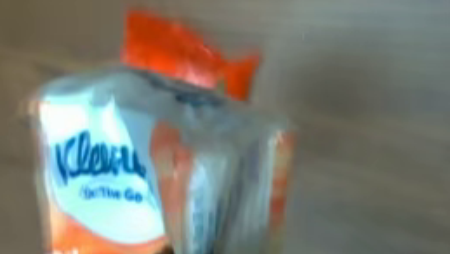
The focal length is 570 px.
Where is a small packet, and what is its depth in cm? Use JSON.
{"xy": [165, 51], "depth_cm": 34.4}
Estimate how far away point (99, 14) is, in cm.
37.6
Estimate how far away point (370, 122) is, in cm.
33.2
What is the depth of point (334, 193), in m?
0.34
